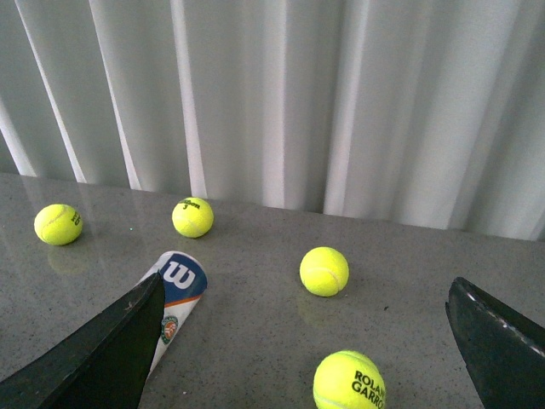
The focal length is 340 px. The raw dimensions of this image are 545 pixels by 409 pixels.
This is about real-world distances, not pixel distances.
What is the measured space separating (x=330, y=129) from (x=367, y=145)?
0.231ft

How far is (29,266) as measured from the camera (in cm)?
52.1

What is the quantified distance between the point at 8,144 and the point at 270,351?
0.73m

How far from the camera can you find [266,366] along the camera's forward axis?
384 millimetres

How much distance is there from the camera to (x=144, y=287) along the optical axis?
8.9 centimetres

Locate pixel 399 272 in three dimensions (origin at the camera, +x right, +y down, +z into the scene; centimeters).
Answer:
(19.9, 10.0, 53.0)

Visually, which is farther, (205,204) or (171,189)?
(171,189)

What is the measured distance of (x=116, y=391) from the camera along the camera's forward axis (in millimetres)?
75

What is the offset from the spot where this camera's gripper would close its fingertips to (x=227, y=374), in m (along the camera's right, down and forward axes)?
(-0.058, 0.162, 0.274)

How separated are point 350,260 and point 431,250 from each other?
5.93 inches

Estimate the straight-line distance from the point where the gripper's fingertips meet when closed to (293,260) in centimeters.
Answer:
45.4

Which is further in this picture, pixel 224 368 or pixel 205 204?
pixel 205 204

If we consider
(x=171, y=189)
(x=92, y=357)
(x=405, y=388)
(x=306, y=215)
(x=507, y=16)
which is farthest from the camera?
(x=171, y=189)

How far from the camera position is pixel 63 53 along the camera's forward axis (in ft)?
2.00

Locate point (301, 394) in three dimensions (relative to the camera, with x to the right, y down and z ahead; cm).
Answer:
(3.0, 19.7, 35.6)

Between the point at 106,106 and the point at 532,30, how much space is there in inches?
28.09

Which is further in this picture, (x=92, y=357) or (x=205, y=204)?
(x=205, y=204)

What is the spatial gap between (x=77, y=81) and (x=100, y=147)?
0.450 feet

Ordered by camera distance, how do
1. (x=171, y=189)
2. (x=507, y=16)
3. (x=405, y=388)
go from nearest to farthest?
(x=405, y=388)
(x=507, y=16)
(x=171, y=189)

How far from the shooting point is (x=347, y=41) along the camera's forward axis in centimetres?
51.6

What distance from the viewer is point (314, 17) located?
1.659ft

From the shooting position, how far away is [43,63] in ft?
1.99

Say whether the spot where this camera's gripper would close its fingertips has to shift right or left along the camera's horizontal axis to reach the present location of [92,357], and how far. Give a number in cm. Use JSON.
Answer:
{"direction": "left", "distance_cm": 4.4}

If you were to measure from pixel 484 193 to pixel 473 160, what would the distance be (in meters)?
0.09

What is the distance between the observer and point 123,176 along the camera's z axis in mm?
751

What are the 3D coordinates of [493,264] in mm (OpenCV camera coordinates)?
(362, 92, 552)

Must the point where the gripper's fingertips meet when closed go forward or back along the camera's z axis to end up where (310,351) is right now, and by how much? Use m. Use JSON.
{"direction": "forward", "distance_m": 0.302}
